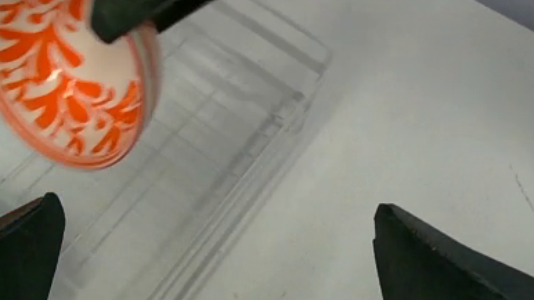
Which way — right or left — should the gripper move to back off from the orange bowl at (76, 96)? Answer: right
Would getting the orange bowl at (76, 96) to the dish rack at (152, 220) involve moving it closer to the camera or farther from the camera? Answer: farther
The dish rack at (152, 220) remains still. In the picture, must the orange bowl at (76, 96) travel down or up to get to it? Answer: down
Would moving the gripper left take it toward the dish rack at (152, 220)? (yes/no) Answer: yes
